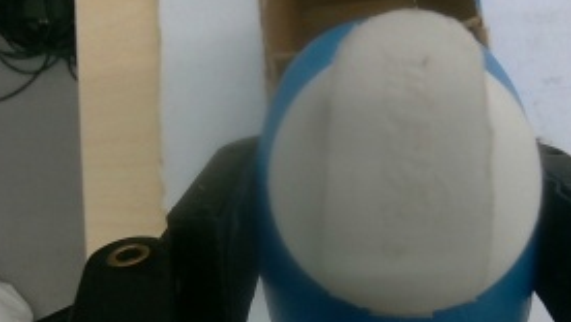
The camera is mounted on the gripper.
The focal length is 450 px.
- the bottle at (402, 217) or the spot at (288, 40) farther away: spot at (288, 40)
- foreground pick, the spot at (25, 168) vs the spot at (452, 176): spot at (452, 176)
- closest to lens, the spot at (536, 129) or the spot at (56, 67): spot at (536, 129)
